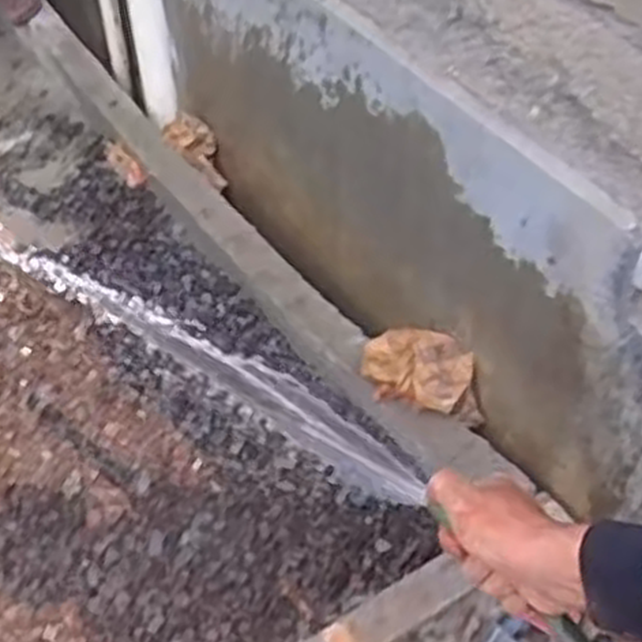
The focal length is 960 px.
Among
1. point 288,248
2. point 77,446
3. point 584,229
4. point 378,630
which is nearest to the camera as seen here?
point 584,229

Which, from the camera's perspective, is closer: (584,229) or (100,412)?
(584,229)

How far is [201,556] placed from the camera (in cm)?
149.3

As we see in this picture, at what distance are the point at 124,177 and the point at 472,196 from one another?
3.666 feet

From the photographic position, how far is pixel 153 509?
1556 millimetres

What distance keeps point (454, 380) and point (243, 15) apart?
32.44 inches

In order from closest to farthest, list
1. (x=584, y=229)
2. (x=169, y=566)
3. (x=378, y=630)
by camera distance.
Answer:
1. (x=584, y=229)
2. (x=378, y=630)
3. (x=169, y=566)

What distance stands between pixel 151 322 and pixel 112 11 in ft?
5.81

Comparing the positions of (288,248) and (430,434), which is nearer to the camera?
(430,434)

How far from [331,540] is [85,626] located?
39.8cm

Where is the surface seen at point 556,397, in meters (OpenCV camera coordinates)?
(0.344, 0.112, 1.405)

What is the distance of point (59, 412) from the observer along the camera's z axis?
1741mm

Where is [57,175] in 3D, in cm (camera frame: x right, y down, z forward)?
(-63.5, -35.0, 232.4)

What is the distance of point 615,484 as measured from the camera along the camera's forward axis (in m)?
1.38

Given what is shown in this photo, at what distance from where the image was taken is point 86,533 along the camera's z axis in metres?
1.55

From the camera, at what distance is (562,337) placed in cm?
134.6

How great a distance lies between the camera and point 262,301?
1.91 metres

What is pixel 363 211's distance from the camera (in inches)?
65.03

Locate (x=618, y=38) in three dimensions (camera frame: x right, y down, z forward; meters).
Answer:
(0.328, -0.311, 1.076)

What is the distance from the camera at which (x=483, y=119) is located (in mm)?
1322

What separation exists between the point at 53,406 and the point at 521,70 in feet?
3.36

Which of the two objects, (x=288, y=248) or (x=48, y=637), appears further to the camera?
(x=288, y=248)

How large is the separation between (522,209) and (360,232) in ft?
1.40
